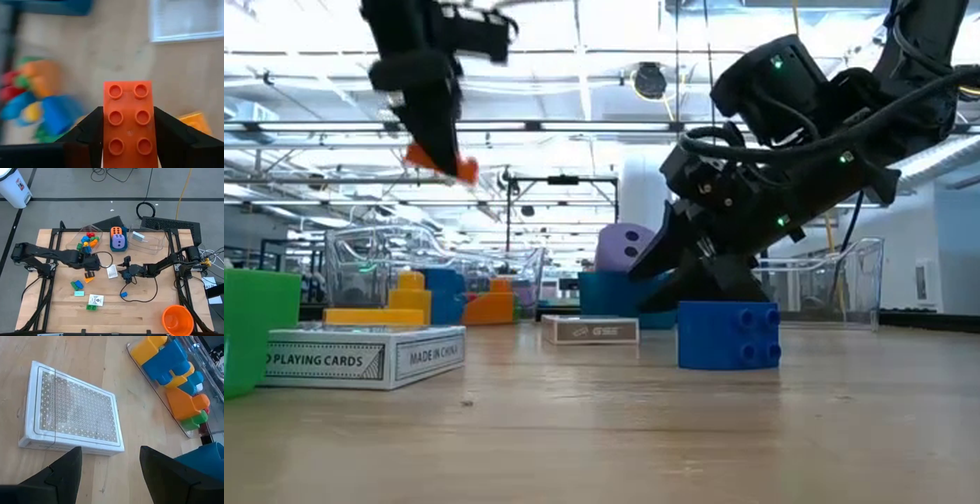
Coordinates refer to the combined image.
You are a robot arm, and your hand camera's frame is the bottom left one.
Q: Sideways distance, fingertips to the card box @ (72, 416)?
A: 29 millimeters to the left.
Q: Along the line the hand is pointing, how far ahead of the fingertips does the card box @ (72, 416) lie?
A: 27 millimeters.
